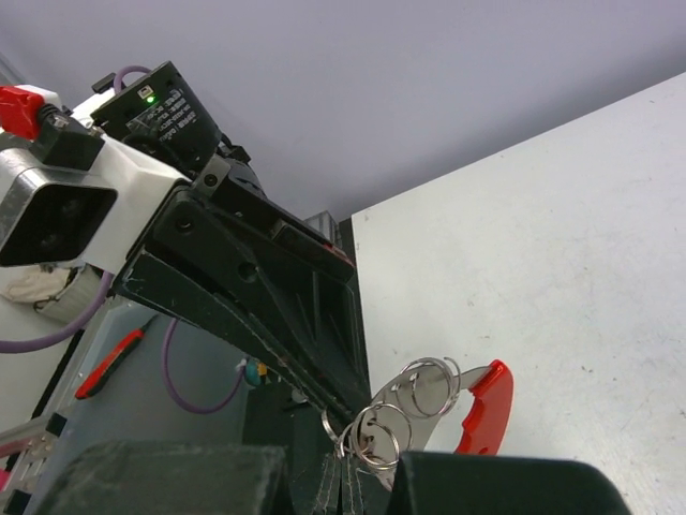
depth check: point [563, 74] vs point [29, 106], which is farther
point [563, 74]
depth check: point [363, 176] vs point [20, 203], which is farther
point [363, 176]
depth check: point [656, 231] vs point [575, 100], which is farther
point [575, 100]
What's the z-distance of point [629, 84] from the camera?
0.697 m
